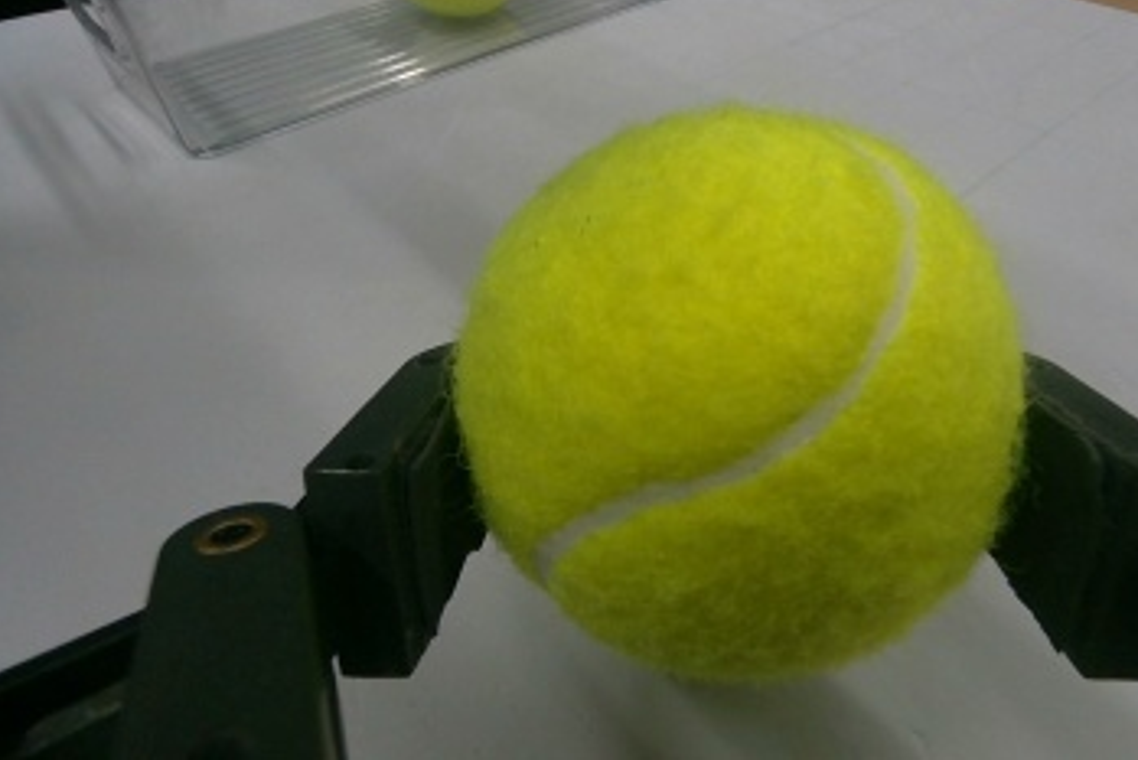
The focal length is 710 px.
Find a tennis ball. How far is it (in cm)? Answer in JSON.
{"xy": [738, 399], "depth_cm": 4.9}
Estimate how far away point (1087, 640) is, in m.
0.071
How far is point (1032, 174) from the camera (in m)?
0.238
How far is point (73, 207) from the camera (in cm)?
22.2
